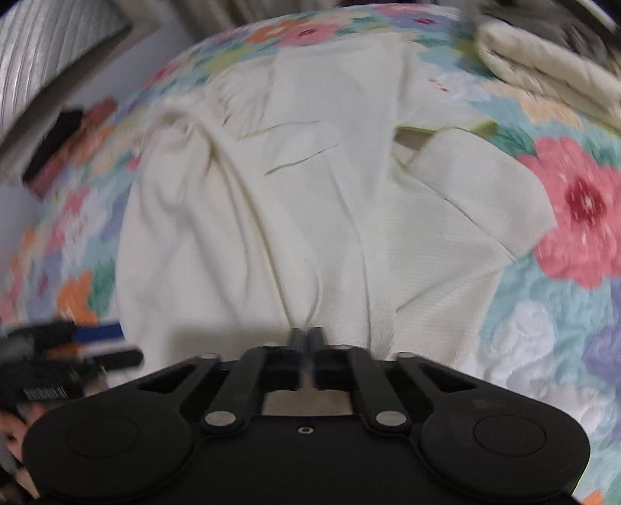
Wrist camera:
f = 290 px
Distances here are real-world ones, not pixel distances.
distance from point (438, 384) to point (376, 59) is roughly 16 inches
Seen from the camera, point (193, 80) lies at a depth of 21 inches.
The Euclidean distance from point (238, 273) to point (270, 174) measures 4 inches.
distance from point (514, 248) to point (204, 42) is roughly 44 inches
